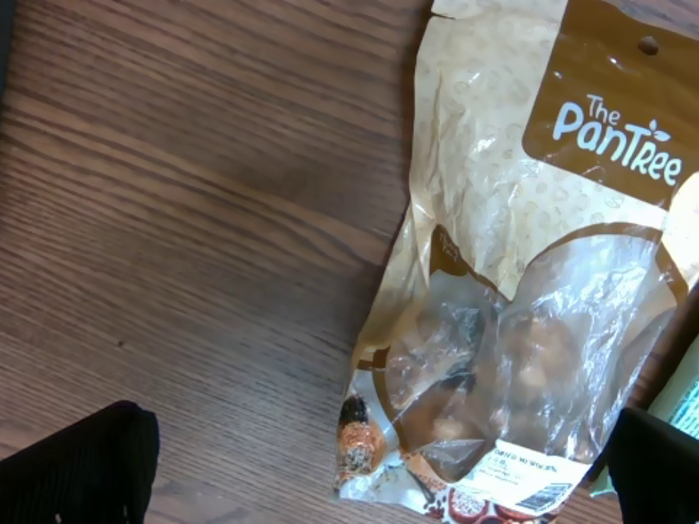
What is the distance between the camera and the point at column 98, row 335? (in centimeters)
23.7
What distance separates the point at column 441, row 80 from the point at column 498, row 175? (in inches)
1.5
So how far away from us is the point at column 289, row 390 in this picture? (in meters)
0.233
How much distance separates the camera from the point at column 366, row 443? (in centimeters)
19.6
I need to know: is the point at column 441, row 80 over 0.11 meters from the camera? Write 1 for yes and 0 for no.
1
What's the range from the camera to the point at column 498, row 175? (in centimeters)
16.0
